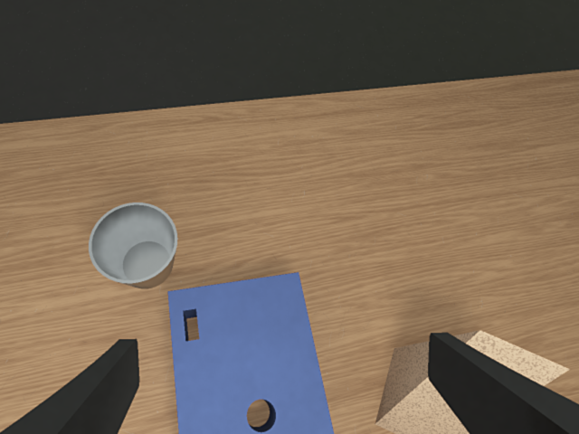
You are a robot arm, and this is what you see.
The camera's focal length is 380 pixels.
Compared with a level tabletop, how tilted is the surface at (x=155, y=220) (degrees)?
80 deg
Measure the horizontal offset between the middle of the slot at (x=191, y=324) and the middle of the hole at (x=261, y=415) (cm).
11.3 cm
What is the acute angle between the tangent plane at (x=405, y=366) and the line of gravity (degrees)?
0 deg
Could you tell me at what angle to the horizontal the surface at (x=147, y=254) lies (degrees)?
0 deg
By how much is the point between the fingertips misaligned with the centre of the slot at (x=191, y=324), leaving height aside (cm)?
7.3 cm
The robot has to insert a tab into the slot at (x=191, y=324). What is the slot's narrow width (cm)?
1.4 cm
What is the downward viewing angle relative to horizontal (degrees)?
64 deg
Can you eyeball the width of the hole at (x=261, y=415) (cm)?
2.9 cm
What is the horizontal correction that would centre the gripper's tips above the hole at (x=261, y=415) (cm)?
4.1 cm
